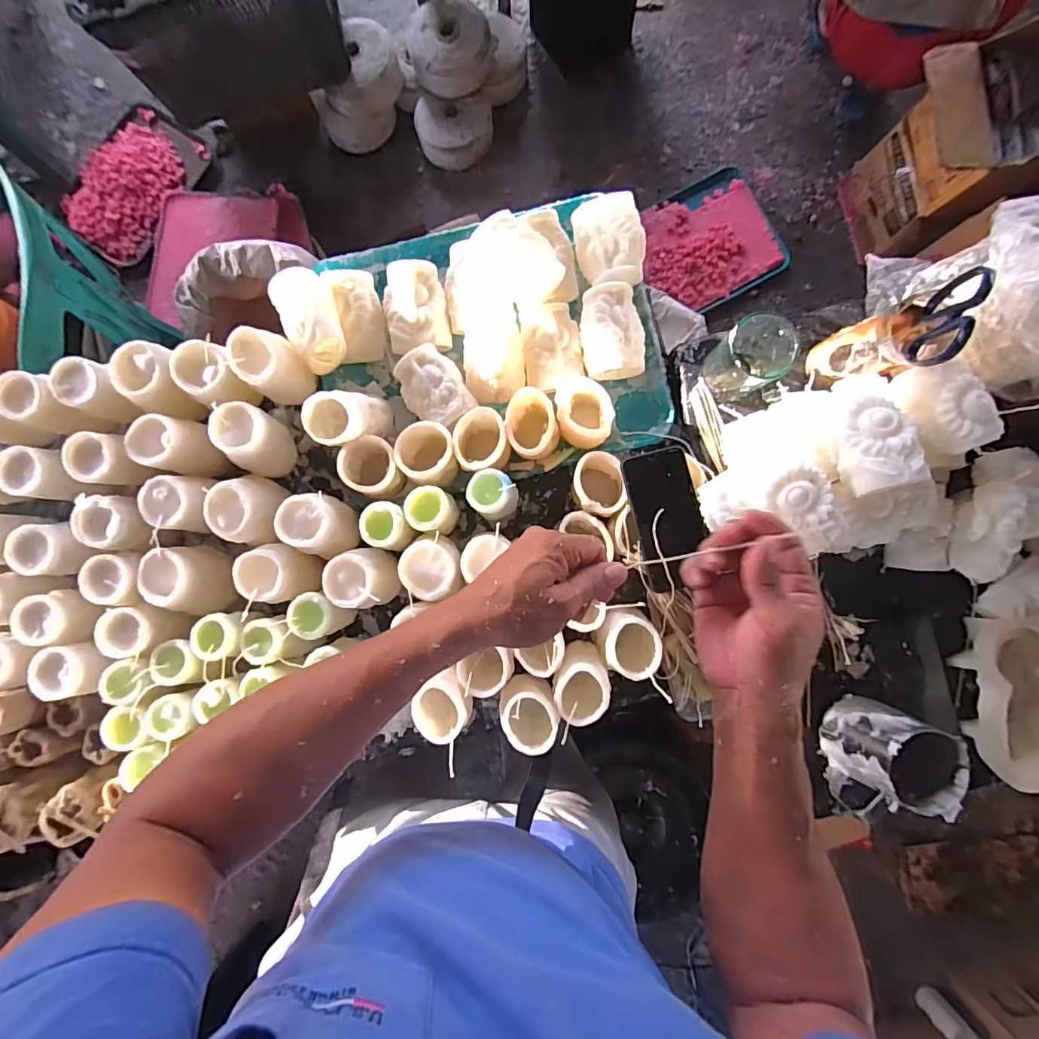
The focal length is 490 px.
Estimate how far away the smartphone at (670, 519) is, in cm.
55.4
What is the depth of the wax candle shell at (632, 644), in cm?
58.5
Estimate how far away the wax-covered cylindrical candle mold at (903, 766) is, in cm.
53.0
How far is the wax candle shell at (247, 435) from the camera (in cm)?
60.9
